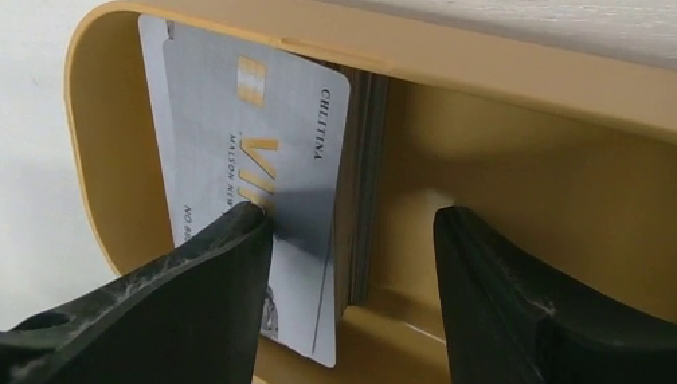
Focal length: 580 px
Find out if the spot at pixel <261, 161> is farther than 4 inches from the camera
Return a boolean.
true
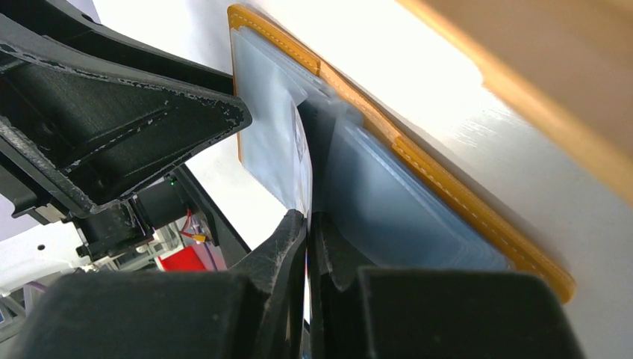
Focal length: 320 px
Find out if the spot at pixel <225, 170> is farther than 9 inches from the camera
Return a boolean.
true
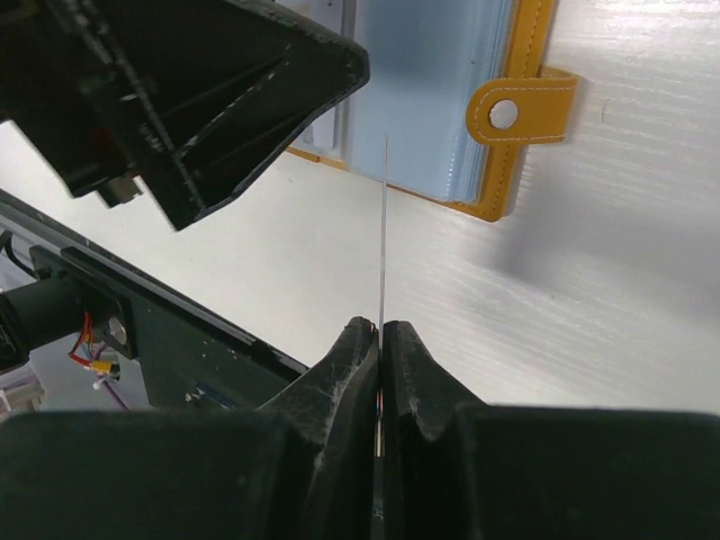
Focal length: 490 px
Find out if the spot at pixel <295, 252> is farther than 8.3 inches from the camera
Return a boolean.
true
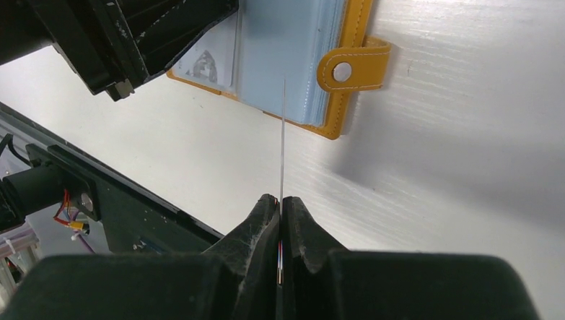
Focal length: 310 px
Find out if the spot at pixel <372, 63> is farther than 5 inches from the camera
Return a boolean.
true
